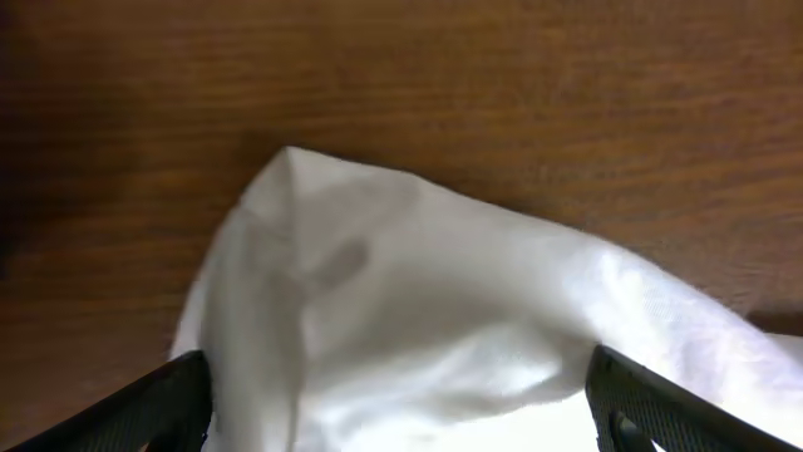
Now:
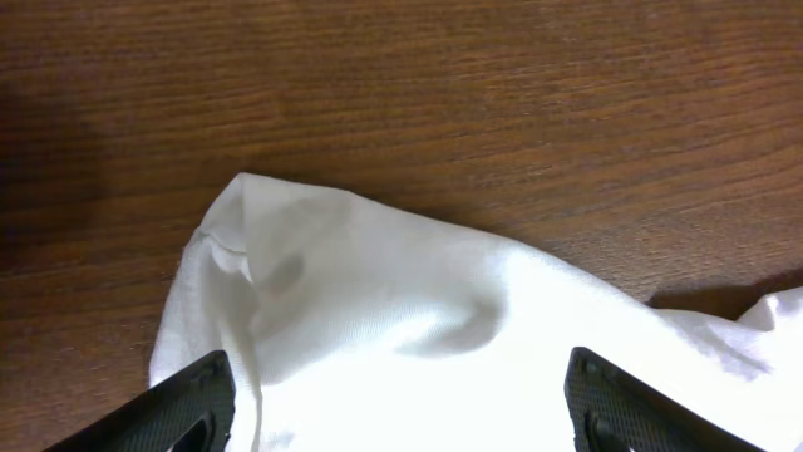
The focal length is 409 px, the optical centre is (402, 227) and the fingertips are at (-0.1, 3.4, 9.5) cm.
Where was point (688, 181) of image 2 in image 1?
[786, 187]
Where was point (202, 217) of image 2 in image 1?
[240, 195]
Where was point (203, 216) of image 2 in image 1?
[242, 193]
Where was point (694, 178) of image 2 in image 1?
[793, 184]
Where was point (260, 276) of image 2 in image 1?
[308, 262]
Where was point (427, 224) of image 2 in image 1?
[506, 216]
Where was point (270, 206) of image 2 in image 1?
[322, 186]
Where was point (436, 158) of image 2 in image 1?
[505, 145]
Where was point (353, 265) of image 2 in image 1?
[419, 255]
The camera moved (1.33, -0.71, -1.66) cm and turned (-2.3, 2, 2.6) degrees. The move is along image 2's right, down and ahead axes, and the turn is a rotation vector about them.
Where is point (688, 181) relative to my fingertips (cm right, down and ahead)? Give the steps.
Match in image 1: (786, 187)
Lens distortion: small
Corrected for the turn = (786, 187) rotated by (2.3, -2, -2.6) degrees = (759, 155)
Disparity in x = 759 − 688 = 71 px
Pixels from centre = 759 − 402 = 357 px
Depth = (focal length × move right − pixels from centre × move ahead) / disparity = (409 × 1.33 − 357 × (-1.66)) / 71 = (543.97 − (-592.62)) / 71 = 1136.59 / 71 = 16.0 cm
Right of the camera = (x − centre x) × depth / focal length = (688 − 402) × 16.0 / 409 = 11.2 cm
Down from the camera = (y − centre y) × depth / focal length = (181 − 227) × 16.0 / 409 = -1.8 cm
From the fingertips = (right, down, depth) − fingertips = (11.2, -1.8, 16.0) − (-0.1, 3.4, 9.5) = (11.3, -5.2, 6.5) cm
Between the fingers? no
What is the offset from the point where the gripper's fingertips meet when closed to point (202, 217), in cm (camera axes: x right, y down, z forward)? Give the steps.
Match in image 1: (240, 195)
Lens distortion: small
Corrected for the turn = (240, 195) rotated by (2.3, -2, -2.6) degrees = (221, 186)
Disparity in y = 186 − 217 = -31 px
Pixels from centre = 186 − 227 = -41 px
Depth = (focal length × move down − pixels from centre × move ahead) / disparity = (409 × (-0.71) − (-41) × (-1.66)) / (-31) = (-290.39 − 68.06) / (-31) = -358.45 / (-31) = 11.6 cm
Right of the camera = (x − centre x) × depth / focal length = (202 − 402) × 11.6 / 409 = -5.7 cm
Down from the camera = (y − centre y) × depth / focal length = (217 − 227) × 11.6 / 409 = -0.3 cm
From the fingertips = (right, down, depth) − fingertips = (-5.7, -0.3, 11.6) − (-0.1, 3.4, 9.5) = (-5.6, -3.7, 2.1) cm
Between the fingers? no
